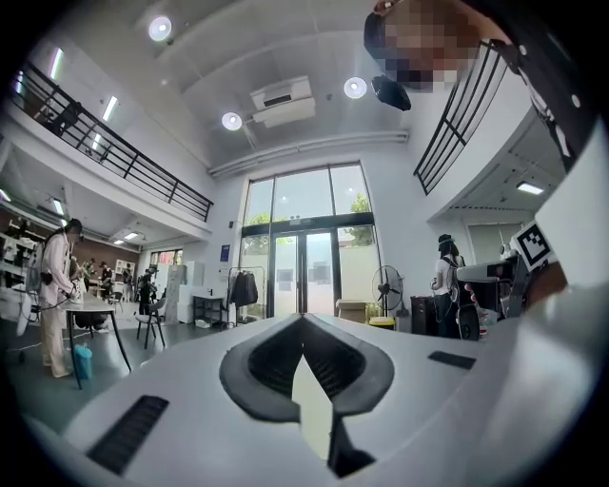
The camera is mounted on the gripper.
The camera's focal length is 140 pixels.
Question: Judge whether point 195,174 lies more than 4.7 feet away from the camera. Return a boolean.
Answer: True

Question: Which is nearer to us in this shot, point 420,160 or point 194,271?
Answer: point 420,160

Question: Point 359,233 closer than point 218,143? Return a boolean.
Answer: True

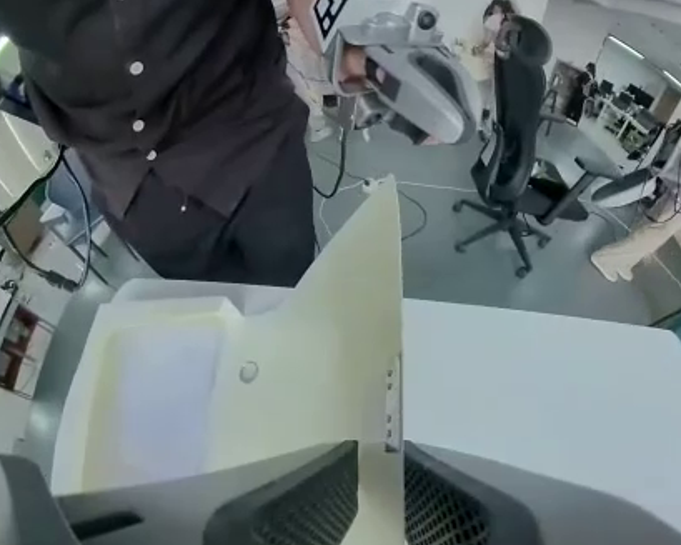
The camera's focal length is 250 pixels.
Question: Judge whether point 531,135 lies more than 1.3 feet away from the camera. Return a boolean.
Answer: True

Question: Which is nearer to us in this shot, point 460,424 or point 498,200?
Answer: point 460,424

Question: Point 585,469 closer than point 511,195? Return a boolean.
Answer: True

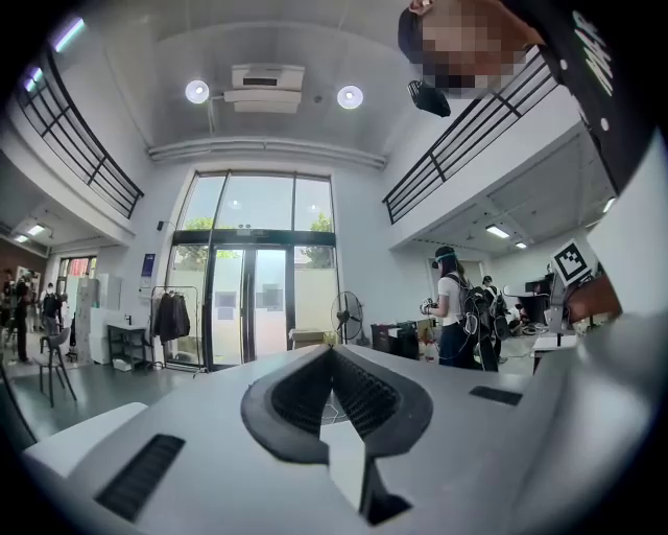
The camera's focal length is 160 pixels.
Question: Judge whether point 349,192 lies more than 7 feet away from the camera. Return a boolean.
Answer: True

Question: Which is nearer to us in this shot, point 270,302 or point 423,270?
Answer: point 270,302

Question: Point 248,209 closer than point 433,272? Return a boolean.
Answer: True

